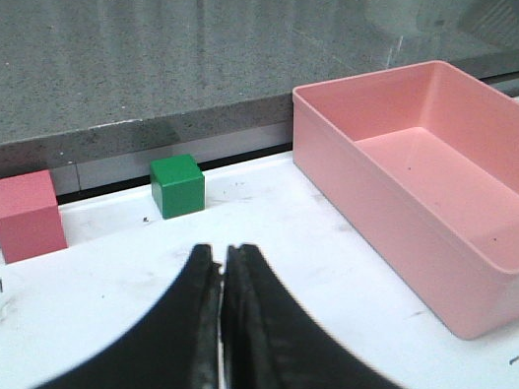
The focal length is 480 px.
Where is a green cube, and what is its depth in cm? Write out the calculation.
Pixel: (177, 180)
Endpoints: (172, 156), (184, 213)
Size in the image = √((184 - 172)² + (213 - 156)²) = 58 px
Real size ≈ 6.5 cm
Depth = focal length × real size / size in the image = 480 × 6.5 / 58 = 53.8 cm
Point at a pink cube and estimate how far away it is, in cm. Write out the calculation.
Pixel: (25, 217)
Endpoints: (15, 176), (34, 256)
Size in the image = √((34 - 15)² + (256 - 176)²) = 82 px
Real size ≈ 8.1 cm
Depth = focal length × real size / size in the image = 480 × 8.1 / 82 = 47.4 cm
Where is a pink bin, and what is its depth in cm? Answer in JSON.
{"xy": [427, 158], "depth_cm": 64.4}
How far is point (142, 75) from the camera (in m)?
0.605
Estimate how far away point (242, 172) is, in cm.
60.3
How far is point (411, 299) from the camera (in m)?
0.454
